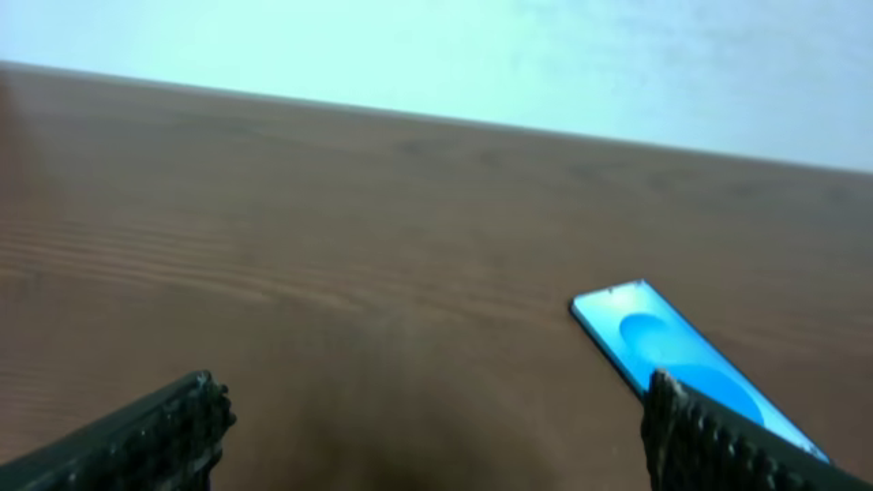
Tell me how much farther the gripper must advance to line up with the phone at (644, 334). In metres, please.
0.171
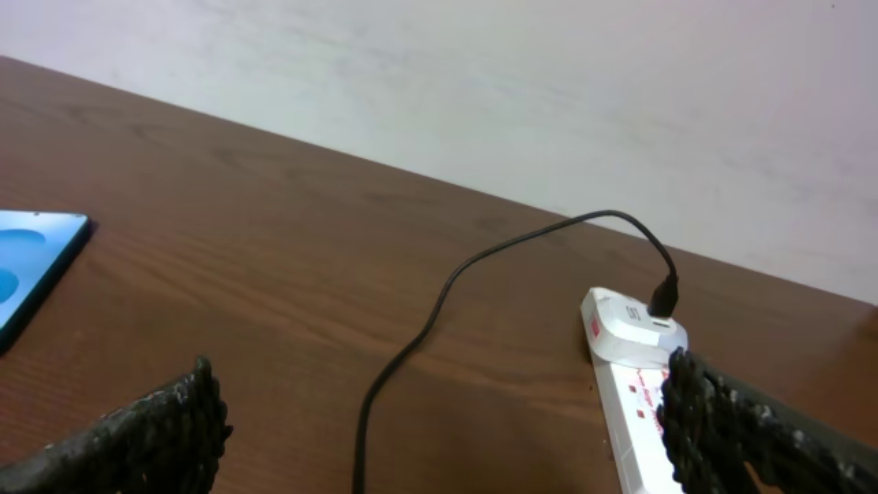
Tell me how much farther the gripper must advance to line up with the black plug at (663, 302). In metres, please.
0.218
